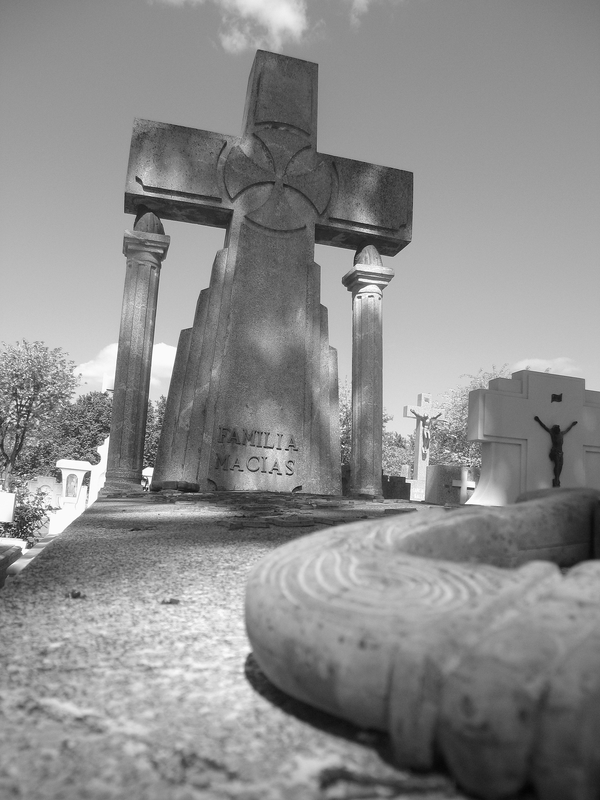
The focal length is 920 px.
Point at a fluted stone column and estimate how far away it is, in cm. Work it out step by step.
Location: (136, 350)
Edges: (124, 489), (148, 211)
Span in pixels = sqrt((148 - 124)^2 + (489 - 211)^2) = 279 px
Actual span: about 115.3 cm
Depth = focal length * actual span / span in pixels = 920 * 115.3 / 279 = 380.2 cm
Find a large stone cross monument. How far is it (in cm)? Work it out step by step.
Location: (257, 287)
Edges: (238, 486), (283, 57)
Span in pixels = sqrt((283 - 238)^2 + (486 - 57)^2) = 431 px
Actual span: about 181.8 cm
Depth = focal length * actual span / span in pixels = 920 * 181.8 / 431 = 388.1 cm
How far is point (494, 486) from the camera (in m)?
3.928
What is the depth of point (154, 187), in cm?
383.5
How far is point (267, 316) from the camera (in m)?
3.823
